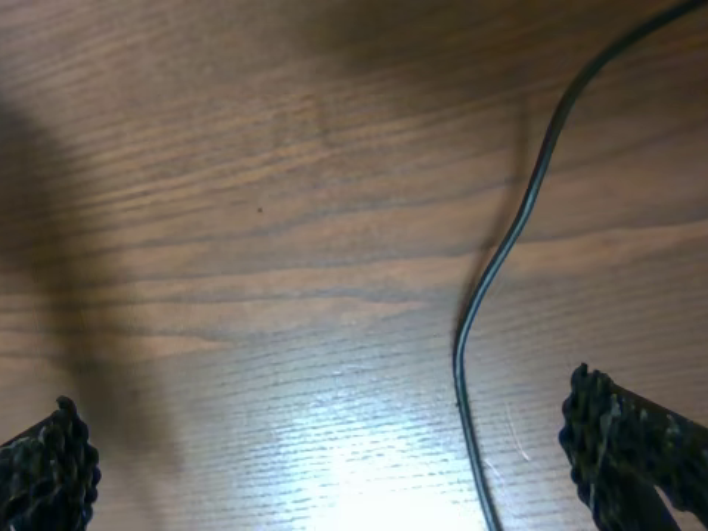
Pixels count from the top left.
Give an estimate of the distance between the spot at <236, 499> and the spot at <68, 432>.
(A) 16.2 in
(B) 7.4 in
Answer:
B
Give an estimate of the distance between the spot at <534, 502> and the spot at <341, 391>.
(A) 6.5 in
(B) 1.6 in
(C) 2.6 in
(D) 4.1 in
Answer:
D
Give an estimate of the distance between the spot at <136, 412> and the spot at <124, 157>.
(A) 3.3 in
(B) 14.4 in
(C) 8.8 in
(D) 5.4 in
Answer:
D
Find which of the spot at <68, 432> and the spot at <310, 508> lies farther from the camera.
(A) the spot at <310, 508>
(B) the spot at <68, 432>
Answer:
A
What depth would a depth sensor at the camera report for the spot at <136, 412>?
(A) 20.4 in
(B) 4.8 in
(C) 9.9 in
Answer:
C
